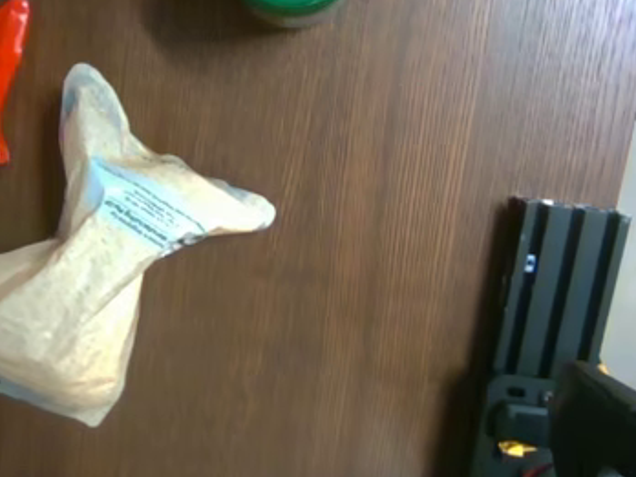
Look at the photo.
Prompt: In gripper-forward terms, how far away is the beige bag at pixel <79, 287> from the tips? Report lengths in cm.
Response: 18.3

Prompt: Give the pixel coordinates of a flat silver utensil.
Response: Not in this picture.

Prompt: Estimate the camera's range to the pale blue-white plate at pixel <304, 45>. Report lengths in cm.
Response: Pale blue-white plate not found.

